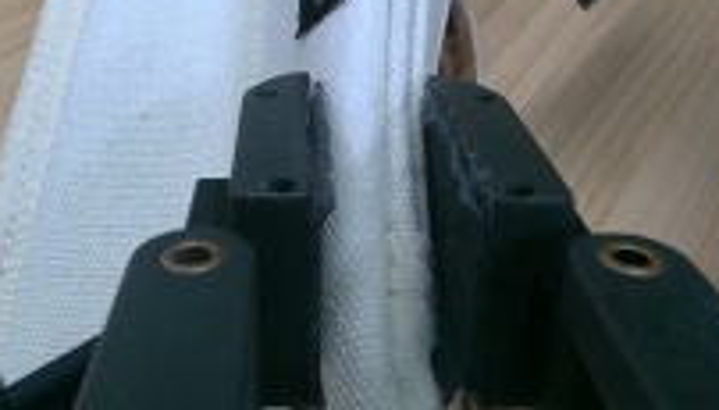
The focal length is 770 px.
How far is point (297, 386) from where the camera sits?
0.289ft

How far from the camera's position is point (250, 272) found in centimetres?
7.4

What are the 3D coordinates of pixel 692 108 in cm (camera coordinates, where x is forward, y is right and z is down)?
(25.2, 10.7, -3.1)

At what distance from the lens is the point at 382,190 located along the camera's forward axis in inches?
4.19

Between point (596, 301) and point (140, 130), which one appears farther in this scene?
point (140, 130)

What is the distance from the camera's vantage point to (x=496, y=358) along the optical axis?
8.8cm

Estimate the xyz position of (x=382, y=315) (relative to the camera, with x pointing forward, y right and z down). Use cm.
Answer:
(9.8, 0.3, 1.4)

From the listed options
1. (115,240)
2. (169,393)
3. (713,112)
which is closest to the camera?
(169,393)

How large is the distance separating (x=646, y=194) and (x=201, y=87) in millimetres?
134

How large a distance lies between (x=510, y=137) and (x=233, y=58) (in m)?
0.104

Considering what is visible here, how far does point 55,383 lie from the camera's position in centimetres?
7.0

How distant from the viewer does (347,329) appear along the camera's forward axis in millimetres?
98

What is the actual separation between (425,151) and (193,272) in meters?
0.047

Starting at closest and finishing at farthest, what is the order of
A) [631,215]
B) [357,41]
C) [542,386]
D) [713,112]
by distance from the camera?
[542,386], [357,41], [631,215], [713,112]

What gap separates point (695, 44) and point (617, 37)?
0.030m

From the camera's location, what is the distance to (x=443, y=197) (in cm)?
9.9

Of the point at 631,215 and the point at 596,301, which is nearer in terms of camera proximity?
the point at 596,301

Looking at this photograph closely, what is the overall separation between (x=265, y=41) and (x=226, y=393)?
0.129m

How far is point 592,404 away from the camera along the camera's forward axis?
2.97 inches

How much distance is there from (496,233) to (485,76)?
6.32 inches

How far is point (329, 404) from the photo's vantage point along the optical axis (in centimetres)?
9.7

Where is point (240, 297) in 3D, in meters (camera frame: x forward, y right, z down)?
(0.071, -0.011, 0.008)
